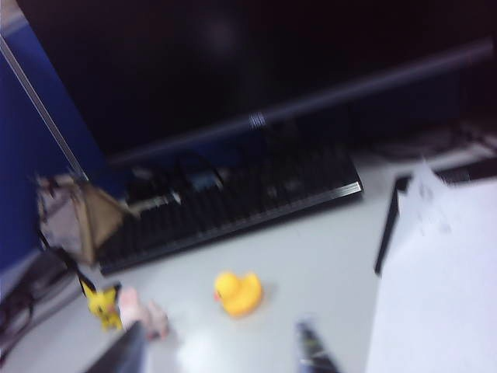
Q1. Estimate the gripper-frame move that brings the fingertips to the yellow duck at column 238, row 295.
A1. 1.1 centimetres to the left, 21.9 centimetres down, 20.0 centimetres forward

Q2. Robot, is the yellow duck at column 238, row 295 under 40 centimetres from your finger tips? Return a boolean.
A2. true

